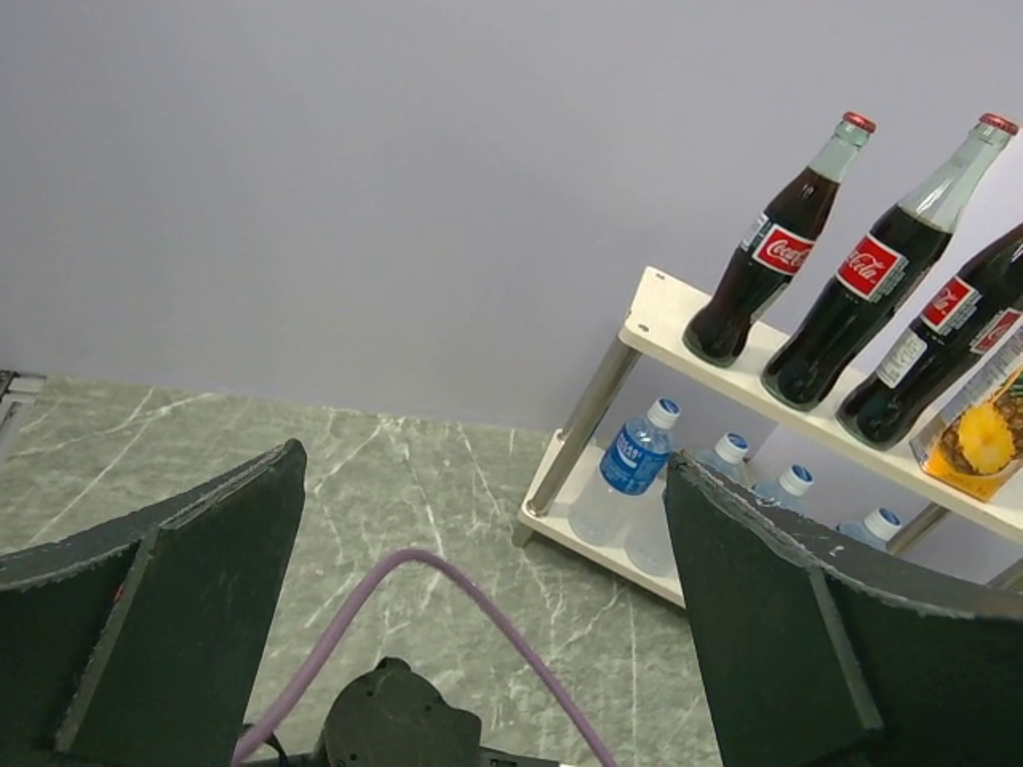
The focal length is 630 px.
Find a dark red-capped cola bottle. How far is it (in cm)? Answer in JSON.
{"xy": [975, 310], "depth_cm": 52.5}
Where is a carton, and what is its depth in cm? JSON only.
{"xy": [967, 448], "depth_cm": 58.4}
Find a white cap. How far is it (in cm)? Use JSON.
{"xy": [883, 523], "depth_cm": 66.9}
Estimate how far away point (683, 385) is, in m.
1.042
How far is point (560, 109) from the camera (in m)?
0.710
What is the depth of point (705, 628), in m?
0.118
